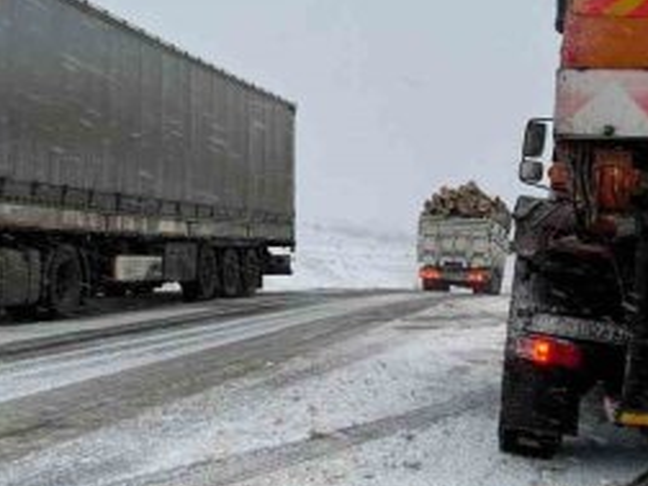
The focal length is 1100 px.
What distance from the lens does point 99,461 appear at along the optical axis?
17.4 feet

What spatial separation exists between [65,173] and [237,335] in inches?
142

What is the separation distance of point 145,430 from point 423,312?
1203 centimetres

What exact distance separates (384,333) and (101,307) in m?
6.19

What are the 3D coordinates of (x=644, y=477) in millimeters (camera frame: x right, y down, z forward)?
(1698, 1243, 5792)

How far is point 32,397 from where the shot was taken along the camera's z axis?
7.30 metres

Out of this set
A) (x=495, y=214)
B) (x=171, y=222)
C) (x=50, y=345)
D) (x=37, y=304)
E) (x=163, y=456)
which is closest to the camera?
(x=163, y=456)

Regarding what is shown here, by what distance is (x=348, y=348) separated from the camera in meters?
11.2

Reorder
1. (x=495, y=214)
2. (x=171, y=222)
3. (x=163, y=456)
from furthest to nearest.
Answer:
(x=495, y=214) > (x=171, y=222) > (x=163, y=456)

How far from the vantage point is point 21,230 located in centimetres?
1346

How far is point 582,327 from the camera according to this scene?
5.90 metres

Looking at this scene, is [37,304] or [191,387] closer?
[191,387]

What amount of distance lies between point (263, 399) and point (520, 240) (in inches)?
80.7

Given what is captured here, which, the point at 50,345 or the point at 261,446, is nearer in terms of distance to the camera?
the point at 261,446

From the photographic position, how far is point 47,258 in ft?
47.7

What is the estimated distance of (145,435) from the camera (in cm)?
602

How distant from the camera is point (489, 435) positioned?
21.6ft

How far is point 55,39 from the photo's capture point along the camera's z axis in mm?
13945

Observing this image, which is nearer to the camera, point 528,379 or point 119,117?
point 528,379

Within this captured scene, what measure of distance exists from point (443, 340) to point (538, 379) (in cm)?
649

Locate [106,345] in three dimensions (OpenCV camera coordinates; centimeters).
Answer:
(-215, 102, 1085)

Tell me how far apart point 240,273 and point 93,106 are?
25.6 ft

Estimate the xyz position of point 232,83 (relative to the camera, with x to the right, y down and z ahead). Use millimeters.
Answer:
(-1722, -2999, 20852)
